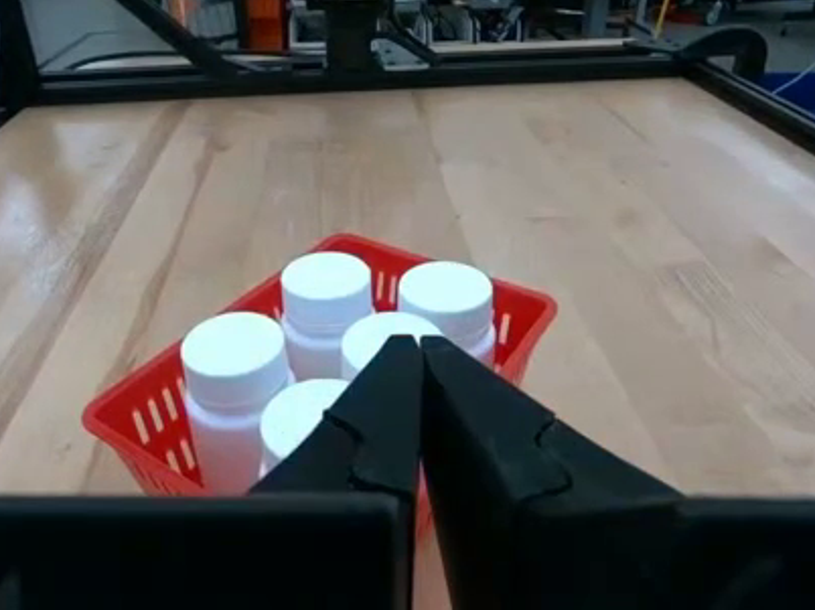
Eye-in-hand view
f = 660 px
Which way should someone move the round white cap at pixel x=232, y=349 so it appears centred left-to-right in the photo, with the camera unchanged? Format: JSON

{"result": "right"}

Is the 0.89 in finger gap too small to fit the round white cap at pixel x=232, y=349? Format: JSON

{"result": true}

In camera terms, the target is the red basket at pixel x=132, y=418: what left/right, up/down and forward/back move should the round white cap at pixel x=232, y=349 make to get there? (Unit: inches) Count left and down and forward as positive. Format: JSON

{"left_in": 1.5, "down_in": 1.1, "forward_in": 0.5}

